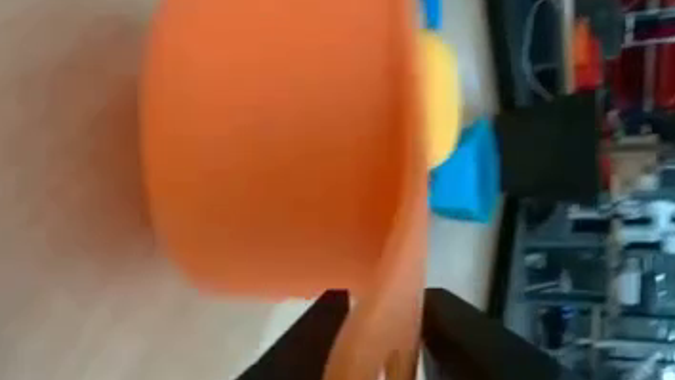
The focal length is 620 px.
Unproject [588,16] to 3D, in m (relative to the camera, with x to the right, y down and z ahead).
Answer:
(1.434, -0.992, 3.581)

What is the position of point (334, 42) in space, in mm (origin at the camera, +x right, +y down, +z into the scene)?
(-1, -26, 108)

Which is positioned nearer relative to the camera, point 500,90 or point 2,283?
point 2,283

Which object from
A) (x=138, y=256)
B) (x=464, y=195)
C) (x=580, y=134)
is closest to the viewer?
(x=138, y=256)

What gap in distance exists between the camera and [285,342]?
0.08 metres

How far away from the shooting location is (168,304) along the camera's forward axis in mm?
162

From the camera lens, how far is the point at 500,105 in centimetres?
64.8

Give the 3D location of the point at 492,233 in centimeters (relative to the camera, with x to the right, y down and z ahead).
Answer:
(14.9, 4.3, 59.6)

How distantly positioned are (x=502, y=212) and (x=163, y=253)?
1.717 ft

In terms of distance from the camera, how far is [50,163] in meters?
0.13

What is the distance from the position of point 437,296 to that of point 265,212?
0.110 ft

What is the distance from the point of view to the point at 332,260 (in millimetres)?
112

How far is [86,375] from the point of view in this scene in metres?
0.13

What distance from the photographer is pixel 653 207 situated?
11.712 ft

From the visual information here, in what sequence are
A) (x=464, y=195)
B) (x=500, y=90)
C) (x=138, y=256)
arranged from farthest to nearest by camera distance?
(x=500, y=90), (x=464, y=195), (x=138, y=256)

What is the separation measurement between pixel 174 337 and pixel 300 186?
79 mm

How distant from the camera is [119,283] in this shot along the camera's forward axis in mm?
145

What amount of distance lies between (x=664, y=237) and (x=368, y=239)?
3.96 metres

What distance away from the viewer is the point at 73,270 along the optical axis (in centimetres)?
13.3

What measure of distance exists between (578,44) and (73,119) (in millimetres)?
3638

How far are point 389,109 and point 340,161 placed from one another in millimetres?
12

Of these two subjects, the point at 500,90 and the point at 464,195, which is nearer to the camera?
the point at 464,195

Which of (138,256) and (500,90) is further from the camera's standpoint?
(500,90)
